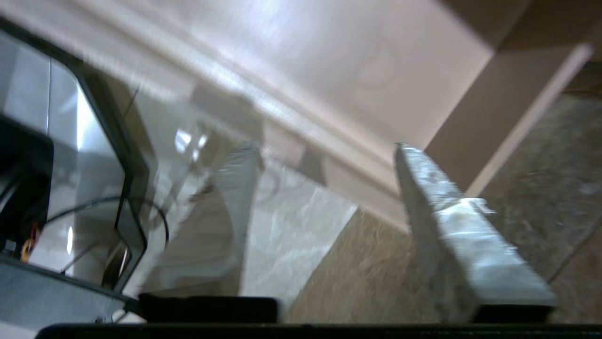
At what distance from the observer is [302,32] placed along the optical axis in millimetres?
367

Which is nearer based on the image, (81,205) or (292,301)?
(81,205)

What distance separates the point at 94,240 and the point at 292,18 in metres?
0.44

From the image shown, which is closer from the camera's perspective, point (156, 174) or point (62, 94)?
point (62, 94)

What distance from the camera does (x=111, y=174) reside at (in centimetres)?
44.2

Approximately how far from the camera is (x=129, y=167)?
1.533 feet

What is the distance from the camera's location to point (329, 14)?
0.37 meters

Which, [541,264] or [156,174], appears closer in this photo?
[541,264]

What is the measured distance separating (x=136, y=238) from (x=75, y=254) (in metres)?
0.09

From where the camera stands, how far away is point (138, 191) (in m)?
0.51

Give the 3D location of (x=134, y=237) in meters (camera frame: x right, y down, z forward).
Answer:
(-0.281, 0.111, 0.504)

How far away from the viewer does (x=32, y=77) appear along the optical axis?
34.9 cm

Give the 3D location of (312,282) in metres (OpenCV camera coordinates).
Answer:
(0.025, 0.271, 0.737)

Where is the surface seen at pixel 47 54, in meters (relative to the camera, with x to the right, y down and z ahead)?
(-0.300, -0.136, 0.353)

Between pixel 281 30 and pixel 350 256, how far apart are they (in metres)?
0.48

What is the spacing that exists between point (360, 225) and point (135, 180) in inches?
18.25

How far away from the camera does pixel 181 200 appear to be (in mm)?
703

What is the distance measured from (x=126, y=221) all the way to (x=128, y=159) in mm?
100

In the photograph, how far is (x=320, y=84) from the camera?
392 millimetres

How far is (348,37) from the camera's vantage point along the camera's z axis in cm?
37.7
